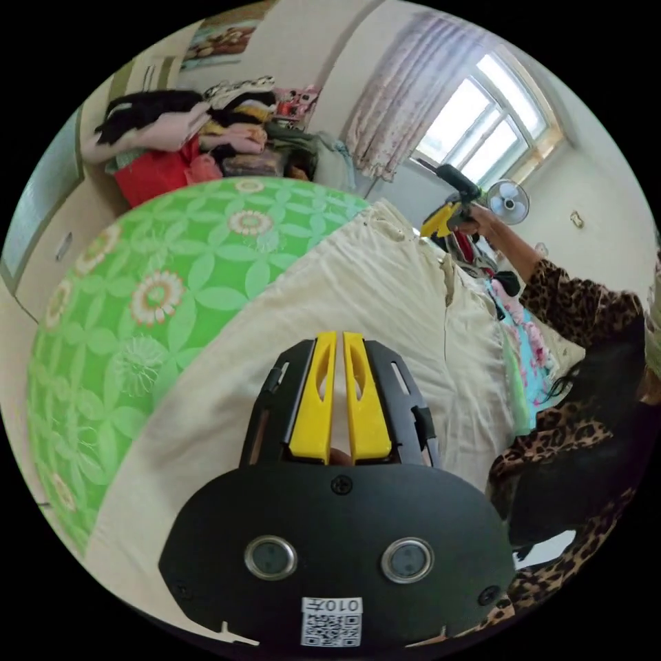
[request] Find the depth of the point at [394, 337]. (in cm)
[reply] Roughly 28.2 cm from the viewpoint.
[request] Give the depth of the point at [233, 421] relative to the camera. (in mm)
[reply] 184 mm or so.
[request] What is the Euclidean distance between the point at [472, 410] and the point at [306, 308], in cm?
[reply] 34.2 cm or so.
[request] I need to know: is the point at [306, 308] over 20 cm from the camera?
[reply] yes
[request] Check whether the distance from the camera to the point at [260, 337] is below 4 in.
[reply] no
